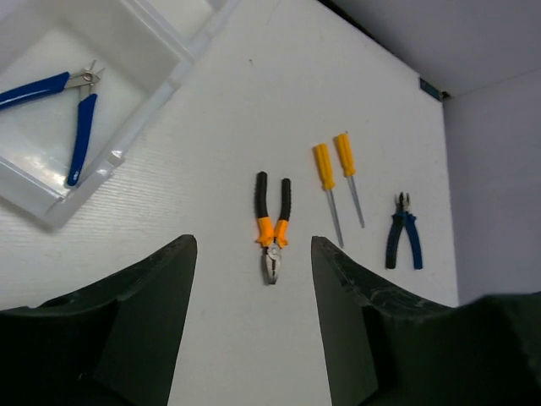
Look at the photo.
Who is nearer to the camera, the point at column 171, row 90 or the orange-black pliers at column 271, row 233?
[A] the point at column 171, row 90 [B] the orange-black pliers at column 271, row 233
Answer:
A
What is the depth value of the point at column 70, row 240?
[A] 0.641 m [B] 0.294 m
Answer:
B
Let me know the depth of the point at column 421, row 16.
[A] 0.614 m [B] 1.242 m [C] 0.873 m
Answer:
A
